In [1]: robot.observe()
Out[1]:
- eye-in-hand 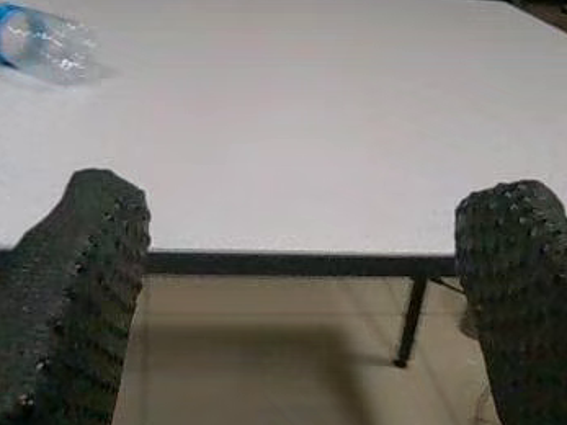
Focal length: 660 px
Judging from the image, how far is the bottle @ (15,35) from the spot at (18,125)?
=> 11.8 cm
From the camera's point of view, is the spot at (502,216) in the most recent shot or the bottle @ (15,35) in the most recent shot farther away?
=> The bottle @ (15,35) in the most recent shot
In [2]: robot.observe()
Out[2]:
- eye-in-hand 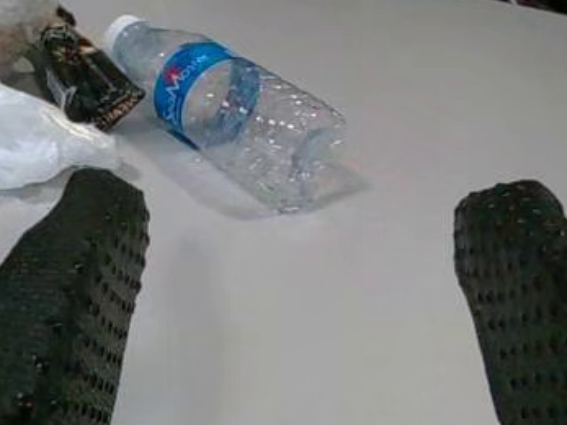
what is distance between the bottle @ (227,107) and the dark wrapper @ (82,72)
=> 7.8 cm
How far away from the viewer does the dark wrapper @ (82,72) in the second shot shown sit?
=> 32.2 cm
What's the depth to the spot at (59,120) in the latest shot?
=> 28.0 cm
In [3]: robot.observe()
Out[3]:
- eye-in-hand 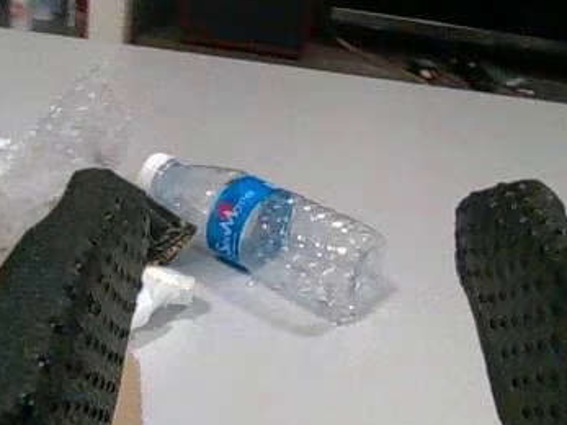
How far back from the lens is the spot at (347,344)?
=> 33.6 cm
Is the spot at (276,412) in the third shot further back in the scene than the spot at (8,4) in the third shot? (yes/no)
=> No
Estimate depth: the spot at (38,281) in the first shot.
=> 7.0 cm
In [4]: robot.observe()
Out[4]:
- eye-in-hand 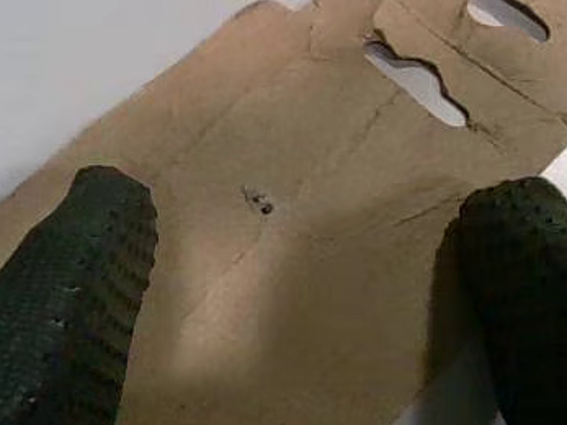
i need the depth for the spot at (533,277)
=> 8.0 cm
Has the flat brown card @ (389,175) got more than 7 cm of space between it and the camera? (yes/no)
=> Yes
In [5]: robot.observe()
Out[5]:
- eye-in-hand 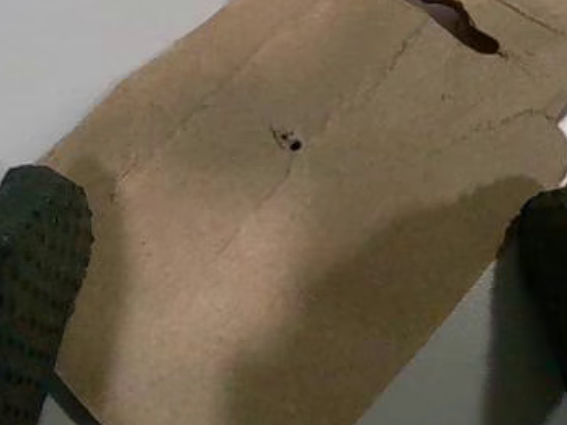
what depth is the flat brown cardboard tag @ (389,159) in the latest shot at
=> 10.1 cm
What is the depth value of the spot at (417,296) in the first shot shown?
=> 132.1 cm
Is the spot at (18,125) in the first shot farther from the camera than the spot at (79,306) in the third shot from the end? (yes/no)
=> Yes
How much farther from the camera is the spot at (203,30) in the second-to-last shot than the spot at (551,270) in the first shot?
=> 3.7 cm
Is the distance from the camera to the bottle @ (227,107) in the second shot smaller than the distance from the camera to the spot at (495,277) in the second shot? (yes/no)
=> No
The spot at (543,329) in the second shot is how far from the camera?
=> 7.9 cm
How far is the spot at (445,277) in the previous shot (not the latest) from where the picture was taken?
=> 10.2 cm
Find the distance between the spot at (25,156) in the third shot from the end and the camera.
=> 28.2 cm
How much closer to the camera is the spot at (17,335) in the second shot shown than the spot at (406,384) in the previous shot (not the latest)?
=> 3.3 cm
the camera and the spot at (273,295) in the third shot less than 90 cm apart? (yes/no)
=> Yes
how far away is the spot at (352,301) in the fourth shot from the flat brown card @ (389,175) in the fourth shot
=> 2.1 cm
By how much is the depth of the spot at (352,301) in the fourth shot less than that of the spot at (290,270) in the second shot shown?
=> 17.6 cm
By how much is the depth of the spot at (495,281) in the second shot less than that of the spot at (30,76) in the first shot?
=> 44.4 cm
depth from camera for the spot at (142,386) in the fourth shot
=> 9.3 cm
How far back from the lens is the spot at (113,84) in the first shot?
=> 54.3 cm
